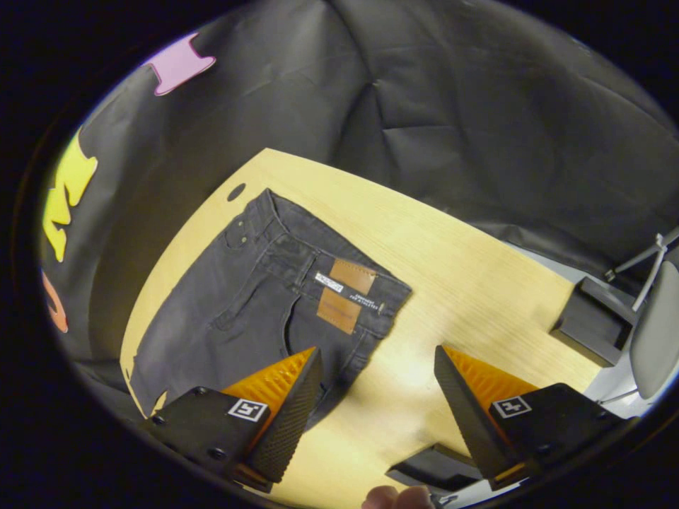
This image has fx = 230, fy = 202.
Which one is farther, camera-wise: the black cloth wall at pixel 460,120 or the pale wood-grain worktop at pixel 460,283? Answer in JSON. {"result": "black cloth wall"}
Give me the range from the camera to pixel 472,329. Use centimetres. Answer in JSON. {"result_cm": 13.8}
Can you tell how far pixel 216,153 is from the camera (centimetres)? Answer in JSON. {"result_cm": 49.9}
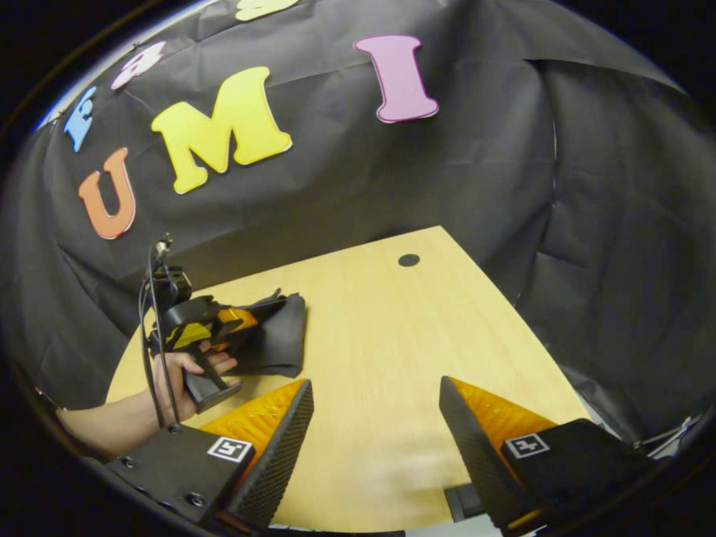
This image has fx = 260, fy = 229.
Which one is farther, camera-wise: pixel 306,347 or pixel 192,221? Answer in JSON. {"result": "pixel 192,221"}
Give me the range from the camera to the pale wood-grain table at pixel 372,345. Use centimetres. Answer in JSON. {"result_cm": 44.1}
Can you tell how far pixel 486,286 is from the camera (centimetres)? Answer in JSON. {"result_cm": 49.6}
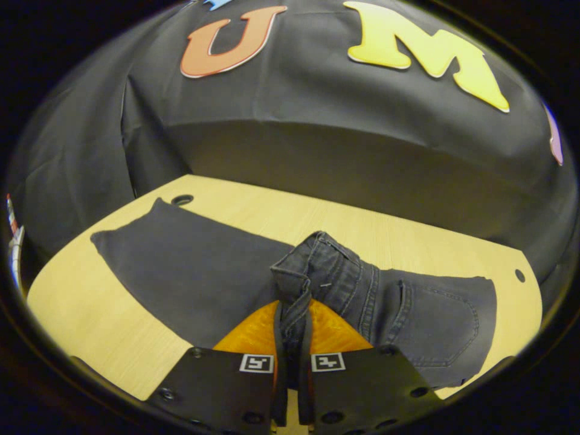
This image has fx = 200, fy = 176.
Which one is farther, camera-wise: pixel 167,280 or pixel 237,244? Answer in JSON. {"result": "pixel 237,244"}
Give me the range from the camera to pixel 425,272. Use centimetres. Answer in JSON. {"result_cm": 24.4}
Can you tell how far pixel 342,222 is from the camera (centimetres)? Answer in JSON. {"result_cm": 35.3}
